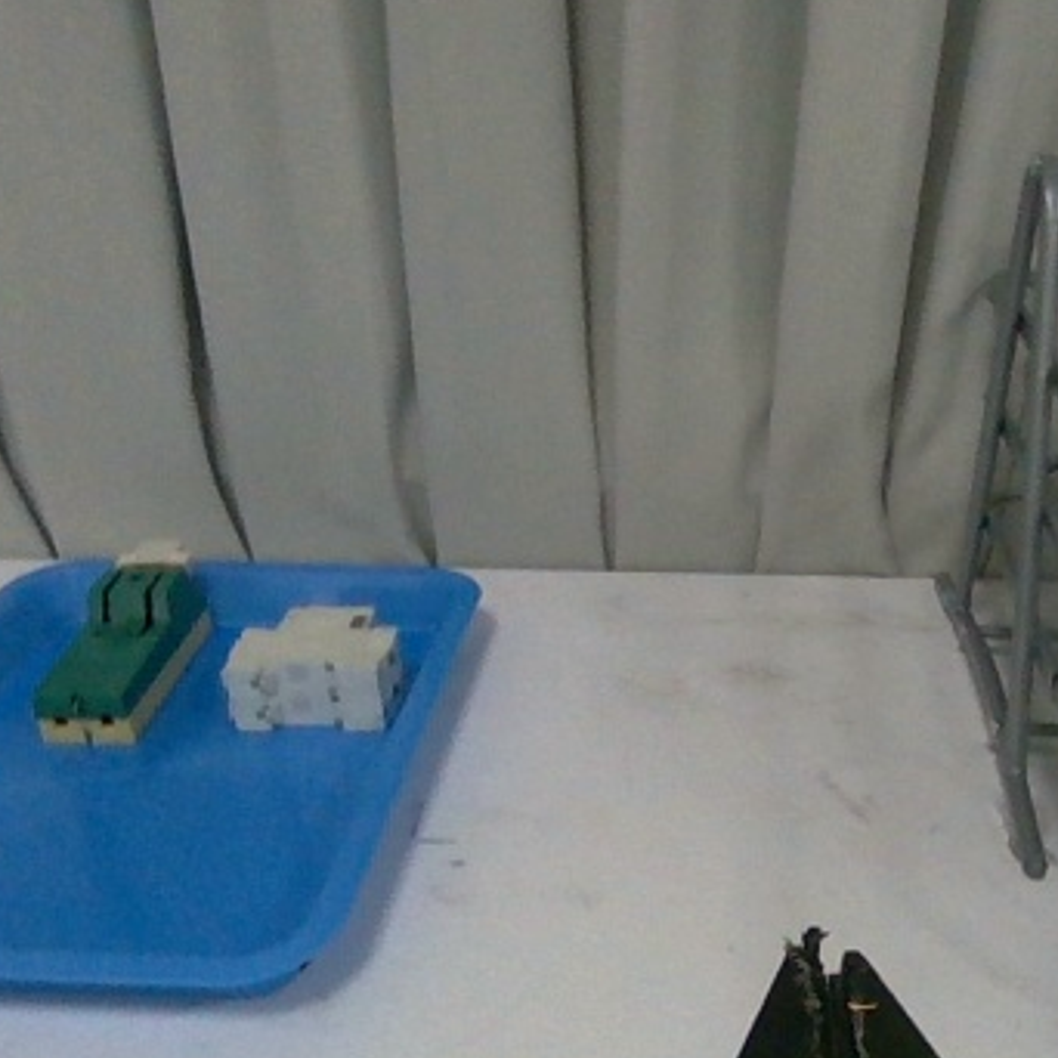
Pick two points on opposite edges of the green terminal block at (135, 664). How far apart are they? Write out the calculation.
True size ≈ 5.4 cm
Edge pixels: (81, 635), (171, 684)
Apparent size = √((171 − 81)² + (684 − 635)²) = 102 px
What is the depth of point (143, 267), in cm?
65.5
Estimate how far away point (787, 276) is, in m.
0.652
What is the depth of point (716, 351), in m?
0.682
